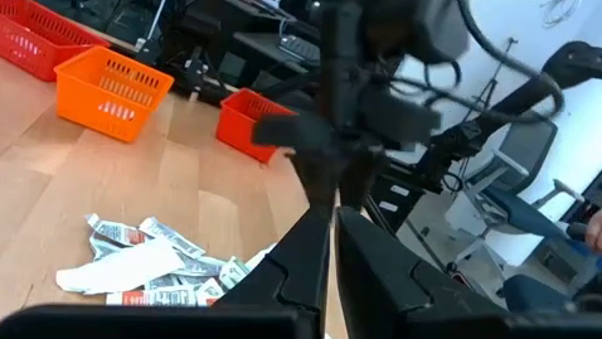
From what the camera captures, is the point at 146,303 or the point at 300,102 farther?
the point at 300,102

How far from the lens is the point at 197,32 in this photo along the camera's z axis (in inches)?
26.15

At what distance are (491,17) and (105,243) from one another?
2.765m

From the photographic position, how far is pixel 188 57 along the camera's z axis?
0.709m

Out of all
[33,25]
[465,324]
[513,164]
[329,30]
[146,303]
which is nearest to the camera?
[465,324]

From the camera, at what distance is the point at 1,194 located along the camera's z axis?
0.317 meters

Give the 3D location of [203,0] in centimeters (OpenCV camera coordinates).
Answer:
(-15.8, -27.2, 63.9)

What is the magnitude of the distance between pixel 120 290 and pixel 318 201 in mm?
180

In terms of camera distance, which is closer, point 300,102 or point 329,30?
point 329,30

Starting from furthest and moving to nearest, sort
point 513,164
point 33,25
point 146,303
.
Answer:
point 513,164
point 33,25
point 146,303

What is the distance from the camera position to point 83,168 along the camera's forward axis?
0.400 m

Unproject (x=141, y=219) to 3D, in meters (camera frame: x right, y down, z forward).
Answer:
(-0.150, 0.047, 0.377)

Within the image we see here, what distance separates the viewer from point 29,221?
310mm

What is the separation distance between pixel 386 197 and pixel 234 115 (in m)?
0.541

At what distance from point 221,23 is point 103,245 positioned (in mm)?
495

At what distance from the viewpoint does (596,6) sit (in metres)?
2.465

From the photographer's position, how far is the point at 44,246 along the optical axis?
296mm

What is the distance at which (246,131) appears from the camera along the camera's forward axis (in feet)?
2.006

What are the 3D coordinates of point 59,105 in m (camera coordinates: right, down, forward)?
(-0.277, -0.074, 0.450)

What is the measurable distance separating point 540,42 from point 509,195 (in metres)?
1.082

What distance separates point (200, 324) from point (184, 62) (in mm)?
731

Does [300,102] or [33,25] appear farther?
[300,102]

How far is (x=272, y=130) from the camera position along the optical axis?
0.331 meters
